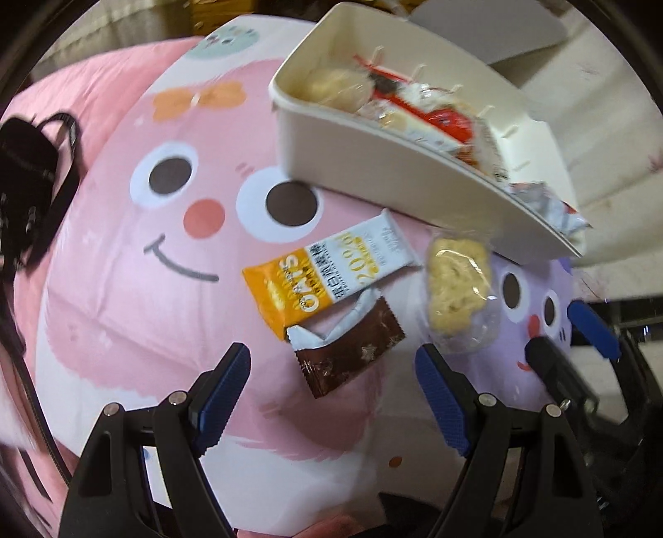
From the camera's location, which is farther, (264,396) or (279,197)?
(279,197)

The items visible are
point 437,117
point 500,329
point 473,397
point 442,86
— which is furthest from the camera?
point 442,86

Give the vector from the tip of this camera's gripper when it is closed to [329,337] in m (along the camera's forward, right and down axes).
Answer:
(0.023, 0.000, 0.000)

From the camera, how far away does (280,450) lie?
0.16 meters

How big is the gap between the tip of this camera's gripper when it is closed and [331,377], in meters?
0.04

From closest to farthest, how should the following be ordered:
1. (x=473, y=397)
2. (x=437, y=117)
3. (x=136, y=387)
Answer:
1. (x=473, y=397)
2. (x=136, y=387)
3. (x=437, y=117)

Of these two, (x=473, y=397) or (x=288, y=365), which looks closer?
(x=473, y=397)

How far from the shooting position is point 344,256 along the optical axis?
0.17m

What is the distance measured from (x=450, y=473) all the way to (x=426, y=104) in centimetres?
36.4

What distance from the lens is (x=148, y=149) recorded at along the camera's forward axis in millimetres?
170

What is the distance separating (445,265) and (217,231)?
0.17m

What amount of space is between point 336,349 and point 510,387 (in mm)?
216

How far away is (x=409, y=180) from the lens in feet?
0.52

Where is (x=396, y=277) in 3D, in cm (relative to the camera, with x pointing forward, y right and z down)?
(19.9, 5.3, -0.3)

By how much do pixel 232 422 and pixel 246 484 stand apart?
5.8cm

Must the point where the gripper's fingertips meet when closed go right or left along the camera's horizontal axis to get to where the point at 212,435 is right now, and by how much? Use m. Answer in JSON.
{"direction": "left", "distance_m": 0.039}

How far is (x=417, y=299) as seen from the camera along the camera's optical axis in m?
0.20

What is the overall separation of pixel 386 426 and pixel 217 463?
0.14 metres

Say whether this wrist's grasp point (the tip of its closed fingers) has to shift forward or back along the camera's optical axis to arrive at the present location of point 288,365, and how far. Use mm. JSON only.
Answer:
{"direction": "forward", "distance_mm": 39}

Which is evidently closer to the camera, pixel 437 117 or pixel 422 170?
pixel 422 170

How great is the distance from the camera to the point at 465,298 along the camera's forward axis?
0.574 ft

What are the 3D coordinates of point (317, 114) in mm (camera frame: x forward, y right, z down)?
(113, -7, -87)

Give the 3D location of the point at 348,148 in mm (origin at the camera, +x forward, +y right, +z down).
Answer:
(139, 11, -79)

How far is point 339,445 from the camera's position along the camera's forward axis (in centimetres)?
16.6

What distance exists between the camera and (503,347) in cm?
21.6

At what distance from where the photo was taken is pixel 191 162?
17.8 centimetres

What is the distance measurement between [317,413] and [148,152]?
0.27 m
